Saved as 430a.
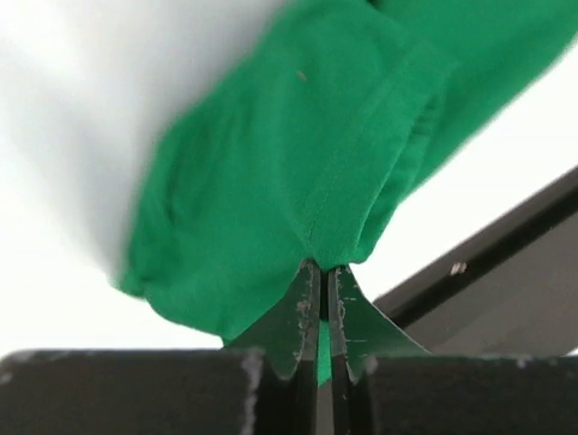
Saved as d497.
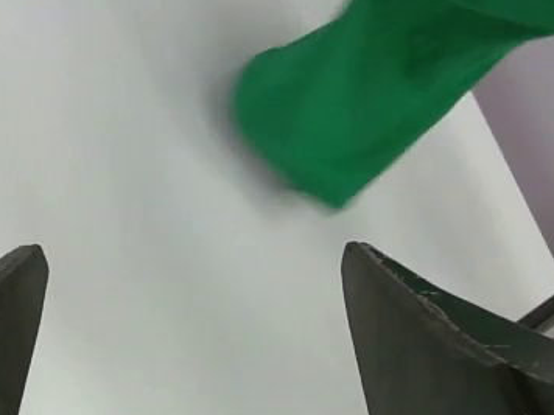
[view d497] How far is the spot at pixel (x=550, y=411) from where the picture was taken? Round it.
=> About 3in.
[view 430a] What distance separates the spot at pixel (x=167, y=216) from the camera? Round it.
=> I'd estimate 12in.
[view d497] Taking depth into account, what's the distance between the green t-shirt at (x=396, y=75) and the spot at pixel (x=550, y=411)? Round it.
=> Approximately 17in.
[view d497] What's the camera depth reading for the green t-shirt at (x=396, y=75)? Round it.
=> It's roughly 18in from the lens.
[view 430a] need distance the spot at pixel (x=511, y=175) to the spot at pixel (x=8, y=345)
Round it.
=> That's roughly 16in.
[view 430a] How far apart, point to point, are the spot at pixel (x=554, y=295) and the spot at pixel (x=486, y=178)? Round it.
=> 5in
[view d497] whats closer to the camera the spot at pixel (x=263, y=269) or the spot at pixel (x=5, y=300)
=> The spot at pixel (x=5, y=300) is closer.
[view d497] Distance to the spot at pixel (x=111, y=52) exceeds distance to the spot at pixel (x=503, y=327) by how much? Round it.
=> The spot at pixel (x=111, y=52) is farther by 18in.
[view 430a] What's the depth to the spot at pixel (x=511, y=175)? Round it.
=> 14in from the camera.
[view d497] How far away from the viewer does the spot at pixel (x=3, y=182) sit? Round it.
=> About 19in.
